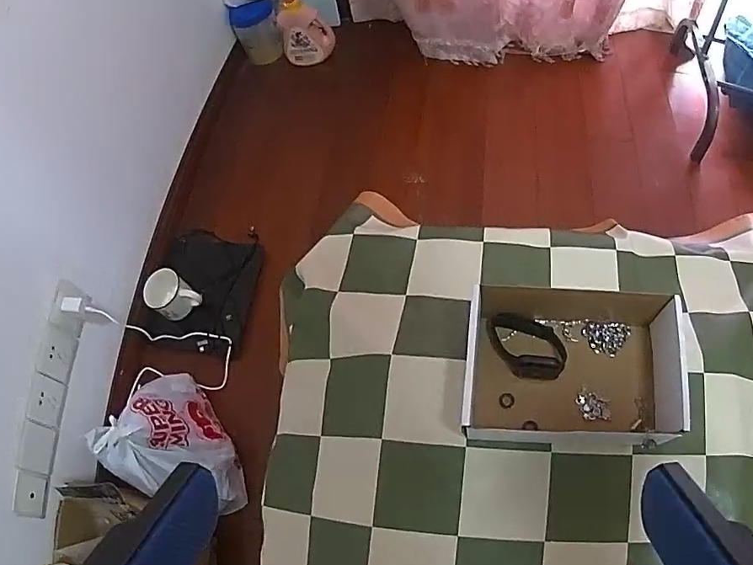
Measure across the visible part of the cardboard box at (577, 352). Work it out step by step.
Real size ≈ 12.7 cm
Edges: (574, 434), (581, 291)
Apparent size = sqrt((581 - 574)^2 + (434 - 291)^2) = 143 px
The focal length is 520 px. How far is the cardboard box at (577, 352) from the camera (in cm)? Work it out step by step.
Distance = focal length * real size / apparent size = 520 * 12.7 / 143 = 46.2 cm
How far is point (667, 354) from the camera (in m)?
0.412
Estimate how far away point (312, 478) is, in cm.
47.7
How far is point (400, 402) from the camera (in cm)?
46.4
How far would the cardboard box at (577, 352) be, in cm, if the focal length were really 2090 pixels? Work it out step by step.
Distance = focal length * real size / apparent size = 2090 * 12.7 / 143 = 185.6 cm
